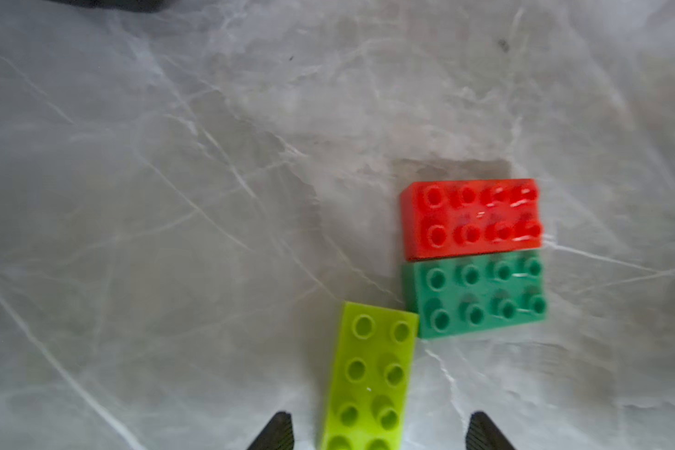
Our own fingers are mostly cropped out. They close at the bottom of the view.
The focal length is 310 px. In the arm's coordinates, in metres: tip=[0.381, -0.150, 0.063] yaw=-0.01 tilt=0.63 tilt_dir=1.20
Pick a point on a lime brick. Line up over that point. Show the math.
Lime brick: at (367, 389)
Where the gripper would land: (359, 398)
Error right in the image ≈ 0.004 m
Error up in the image ≈ 0.003 m
Image right, in the arm's axes = (cos(yaw), sin(yaw)) = (cos(-0.01), sin(-0.01)) = (1.000, -0.010)
Image up, in the arm's axes = (-sin(yaw), cos(yaw)) = (0.010, 1.000)
Move = error right · image right + error up · image up = 0.004 · (1.000, -0.010) + 0.003 · (0.010, 1.000) = (0.004, 0.003) m
Goal = tip + move = (0.381, -0.150) + (0.004, 0.003) = (0.385, -0.147) m
Length of the move = √(0.004² + 0.003²) = 0.005 m
Lined up to begin with (within 0.02 m)? 0.005 < 0.02, so yes
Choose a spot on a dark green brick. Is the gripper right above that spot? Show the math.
Dark green brick: at (476, 295)
Where the gripper would land: (359, 398)
Error right in the image ≈ 0.055 m
Error up in the image ≈ 0.039 m
Image right, in the arm's axes = (cos(yaw), sin(yaw)) = (cos(-0.01), sin(-0.01)) = (1.000, -0.010)
Image up, in the arm's axes = (-sin(yaw), cos(yaw)) = (0.010, 1.000)
Move = error right · image right + error up · image up = 0.055 · (1.000, -0.010) + 0.039 · (0.010, 1.000) = (0.055, 0.038) m
Goal = tip + move = (0.381, -0.150) + (0.055, 0.038) = (0.436, -0.112) m
Length of the move = √(0.055² + 0.038²) = 0.067 m
Lined up (within 0.02 m)? 0.067 ≥ 0.02, so no
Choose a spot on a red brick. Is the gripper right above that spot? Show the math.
Red brick: at (470, 217)
Where the gripper would land: (359, 398)
Error right in the image ≈ 0.053 m
Error up in the image ≈ 0.073 m
Image right, in the arm's axes = (cos(yaw), sin(yaw)) = (cos(-0.01), sin(-0.01)) = (1.000, -0.010)
Image up, in the arm's axes = (-sin(yaw), cos(yaw)) = (0.010, 1.000)
Move = error right · image right + error up · image up = 0.053 · (1.000, -0.010) + 0.073 · (0.010, 1.000) = (0.054, 0.072) m
Goal = tip + move = (0.381, -0.150) + (0.054, 0.072) = (0.435, -0.078) m
Length of the move = √(0.054² + 0.072²) = 0.090 m
Lined up (within 0.02 m)? 0.090 ≥ 0.02, so no
